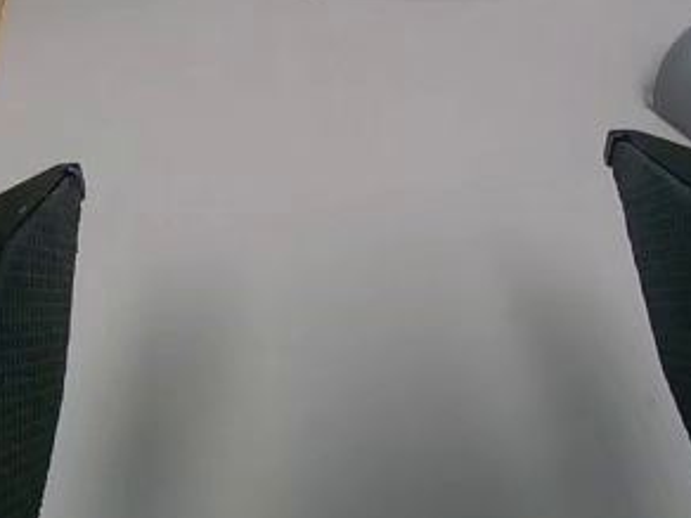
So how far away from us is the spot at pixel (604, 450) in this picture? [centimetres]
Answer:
Estimated at 18.1 centimetres.
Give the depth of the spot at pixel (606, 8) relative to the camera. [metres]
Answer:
Its depth is about 0.299 metres.
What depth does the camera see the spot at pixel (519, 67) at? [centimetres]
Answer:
The camera is 27.2 centimetres from the spot at pixel (519, 67).
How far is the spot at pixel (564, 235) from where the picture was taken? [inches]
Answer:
The depth is 8.7 inches.
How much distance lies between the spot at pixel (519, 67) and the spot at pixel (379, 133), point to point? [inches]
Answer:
It comes to 2.1 inches.
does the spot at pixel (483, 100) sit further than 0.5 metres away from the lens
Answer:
no
